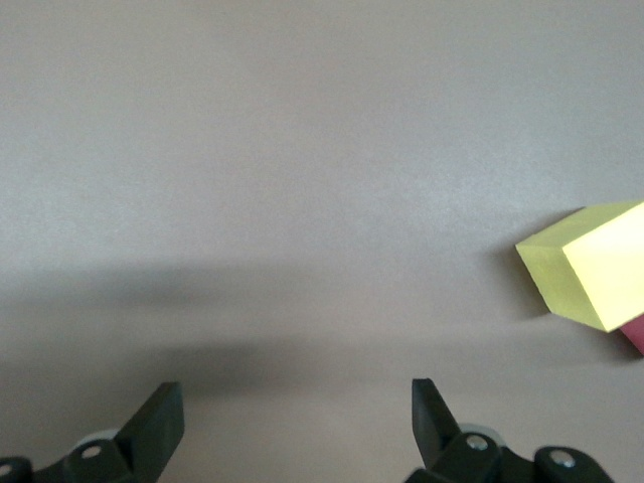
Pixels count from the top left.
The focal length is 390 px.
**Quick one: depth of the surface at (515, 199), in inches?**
11.5 inches

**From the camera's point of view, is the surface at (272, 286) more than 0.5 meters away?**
No

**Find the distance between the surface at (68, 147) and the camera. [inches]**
11.5 inches

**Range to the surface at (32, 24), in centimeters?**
29.0 centimeters

